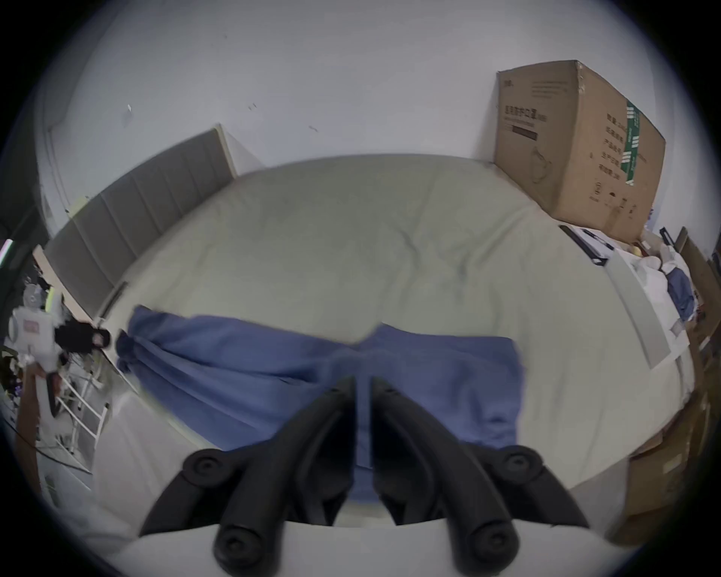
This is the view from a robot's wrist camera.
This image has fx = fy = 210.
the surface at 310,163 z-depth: 36.7 inches
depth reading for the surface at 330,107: 31.5 inches
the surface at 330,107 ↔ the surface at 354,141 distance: 8.9 inches
